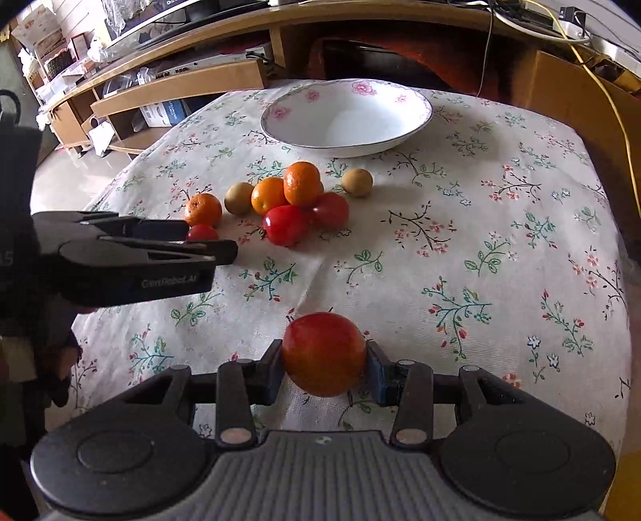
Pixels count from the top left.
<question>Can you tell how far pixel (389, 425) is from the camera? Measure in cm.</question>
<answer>Approximately 14.7 centimetres</answer>
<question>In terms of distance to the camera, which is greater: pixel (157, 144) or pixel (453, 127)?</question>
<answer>Pixel (157, 144)</answer>
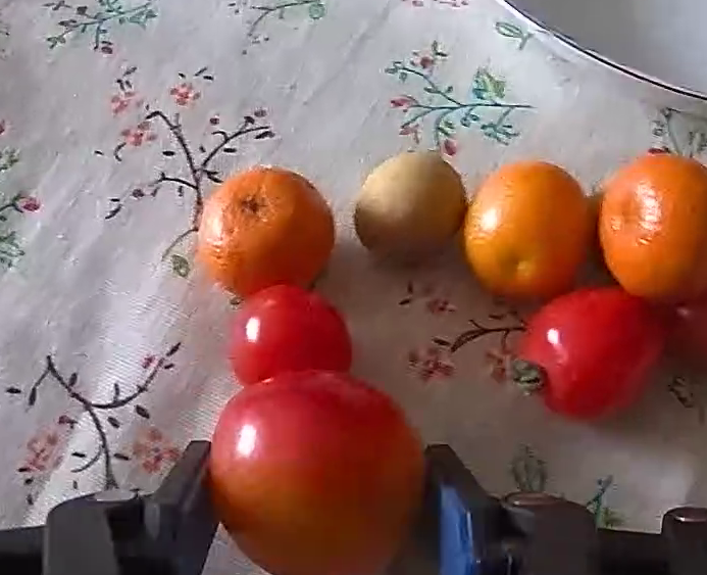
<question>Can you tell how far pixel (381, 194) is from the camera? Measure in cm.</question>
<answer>Approximately 19.2 centimetres</answer>
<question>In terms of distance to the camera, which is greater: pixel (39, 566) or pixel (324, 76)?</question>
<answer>Pixel (324, 76)</answer>
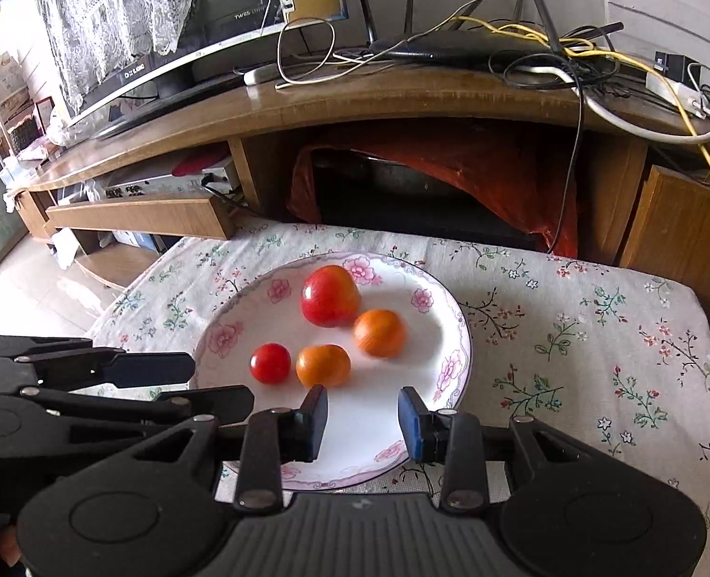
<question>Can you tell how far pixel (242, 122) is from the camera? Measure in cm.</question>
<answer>Approximately 30.2 centimetres</answer>
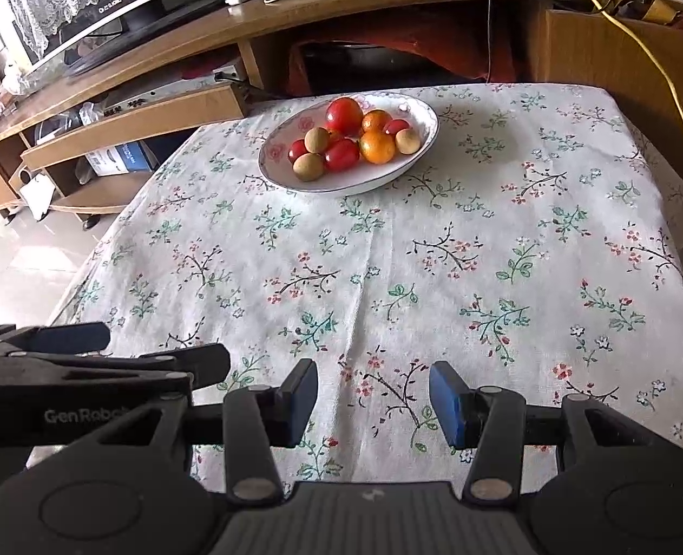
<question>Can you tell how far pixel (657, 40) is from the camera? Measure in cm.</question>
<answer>Approximately 30.8 centimetres</answer>
